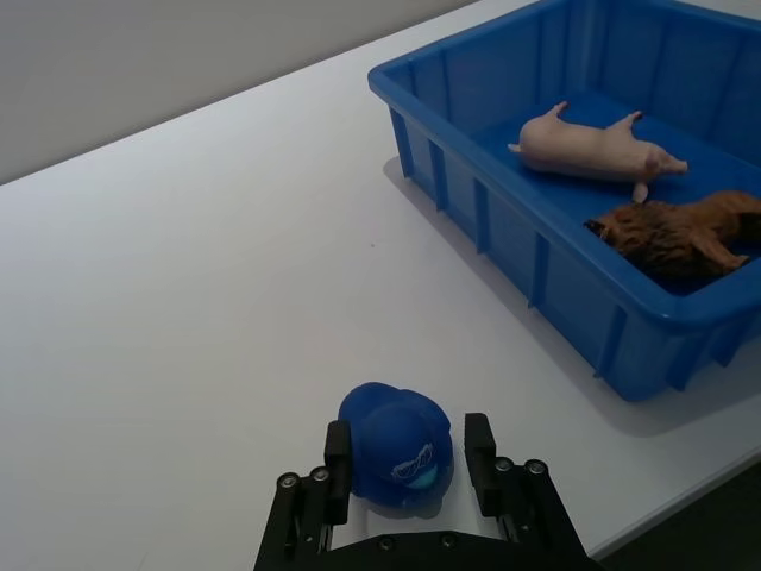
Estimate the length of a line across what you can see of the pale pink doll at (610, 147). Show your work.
True size ≈ 9.1 cm
Opposite edges: (526, 122), (685, 171)
Size in the image = √((685 − 526)² + (171 − 122)²) = 166 px
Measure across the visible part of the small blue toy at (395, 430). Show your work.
True size ≈ 4.7 cm
Opposite edges: (386, 384), (412, 510)
Size in the image = √((412 − 386)² + (510 − 384)²) = 129 px
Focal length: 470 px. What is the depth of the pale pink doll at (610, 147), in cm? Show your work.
Distance from the camera = focal length × true size / size in the image = 470 × 9.1 / 166 = 25.8 cm
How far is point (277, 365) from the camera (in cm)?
23.4
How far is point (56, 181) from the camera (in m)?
0.41
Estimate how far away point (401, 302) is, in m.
0.25
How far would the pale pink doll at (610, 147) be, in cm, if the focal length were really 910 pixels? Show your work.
Distance from the camera = focal length × true size / size in the image = 910 × 9.1 / 166 = 49.9 cm
